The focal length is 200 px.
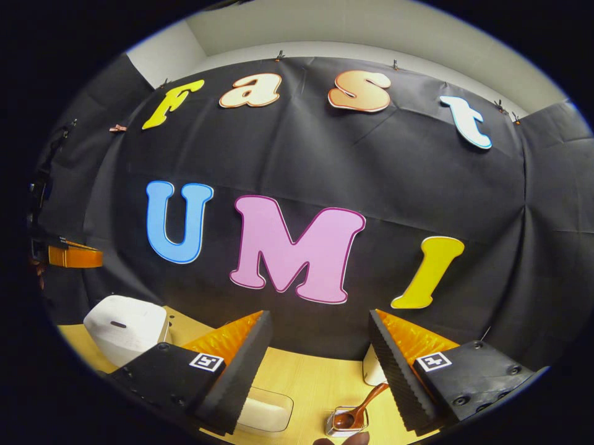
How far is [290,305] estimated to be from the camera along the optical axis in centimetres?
57.1

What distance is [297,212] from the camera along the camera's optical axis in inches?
20.97

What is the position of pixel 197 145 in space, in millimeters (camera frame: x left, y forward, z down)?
(349, 570, -299)

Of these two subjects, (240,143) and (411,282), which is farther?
(240,143)

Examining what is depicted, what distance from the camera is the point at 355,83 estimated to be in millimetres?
531

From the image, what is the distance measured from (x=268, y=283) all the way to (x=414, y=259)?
440mm

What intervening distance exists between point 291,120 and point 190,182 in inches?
15.50

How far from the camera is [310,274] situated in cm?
53.3

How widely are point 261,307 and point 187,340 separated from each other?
1.268 ft

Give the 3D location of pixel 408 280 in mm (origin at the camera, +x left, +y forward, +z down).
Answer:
(-328, 498, 196)

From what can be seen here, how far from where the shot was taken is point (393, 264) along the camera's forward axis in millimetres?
500

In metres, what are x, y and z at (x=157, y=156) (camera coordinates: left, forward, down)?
(0.555, 0.590, -0.296)

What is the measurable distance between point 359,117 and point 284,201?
15.07 inches

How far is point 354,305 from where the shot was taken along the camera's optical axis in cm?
53.8

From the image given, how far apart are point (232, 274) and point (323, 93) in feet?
2.49

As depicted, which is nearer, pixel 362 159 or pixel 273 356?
pixel 362 159

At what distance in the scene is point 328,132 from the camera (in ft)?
1.76

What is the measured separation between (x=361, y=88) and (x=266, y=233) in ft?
2.16

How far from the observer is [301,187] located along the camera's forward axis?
1.750 feet

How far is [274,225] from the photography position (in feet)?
1.76

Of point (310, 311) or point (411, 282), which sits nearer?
point (411, 282)
